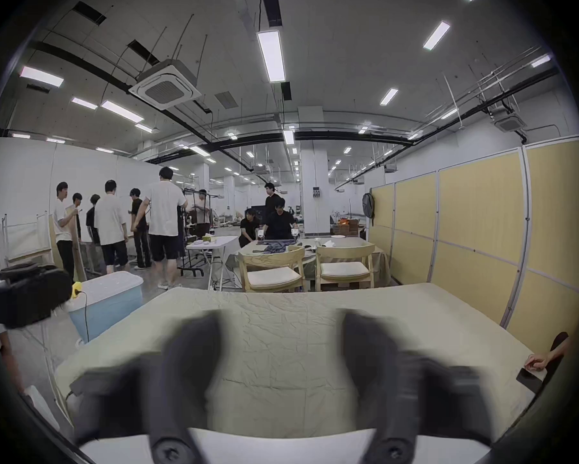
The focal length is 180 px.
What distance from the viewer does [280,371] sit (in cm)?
51.5

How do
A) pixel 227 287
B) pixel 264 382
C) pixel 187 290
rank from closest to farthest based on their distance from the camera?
pixel 264 382
pixel 187 290
pixel 227 287

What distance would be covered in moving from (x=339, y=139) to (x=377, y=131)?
206.8 cm

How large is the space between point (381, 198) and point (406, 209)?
33.17 inches

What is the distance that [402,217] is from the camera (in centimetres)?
207.5

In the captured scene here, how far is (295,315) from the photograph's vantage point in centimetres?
88.4

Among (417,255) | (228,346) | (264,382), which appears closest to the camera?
(264,382)

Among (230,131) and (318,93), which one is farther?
(230,131)

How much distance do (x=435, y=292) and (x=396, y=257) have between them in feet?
4.591

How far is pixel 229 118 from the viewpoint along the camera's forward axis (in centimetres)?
660.1

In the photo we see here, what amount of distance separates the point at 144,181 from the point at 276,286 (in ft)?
20.180

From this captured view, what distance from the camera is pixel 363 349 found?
23.09 inches

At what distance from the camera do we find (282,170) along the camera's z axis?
785.1 centimetres

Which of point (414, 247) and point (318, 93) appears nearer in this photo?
point (414, 247)

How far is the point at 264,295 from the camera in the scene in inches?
44.44

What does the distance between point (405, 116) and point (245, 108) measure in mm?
6929

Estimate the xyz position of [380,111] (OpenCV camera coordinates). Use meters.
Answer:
(3.892, -5.114, 6.044)

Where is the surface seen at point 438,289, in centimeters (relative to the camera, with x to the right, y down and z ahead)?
(102.8, 39.1, 94.3)

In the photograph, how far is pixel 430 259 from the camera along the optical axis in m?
1.469

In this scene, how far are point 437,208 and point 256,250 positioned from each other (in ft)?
7.189

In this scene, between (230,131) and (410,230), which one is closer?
(410,230)

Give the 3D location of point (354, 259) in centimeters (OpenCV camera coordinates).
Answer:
(75.1, 31.6, 202.1)

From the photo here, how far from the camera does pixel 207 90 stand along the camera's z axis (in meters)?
4.492
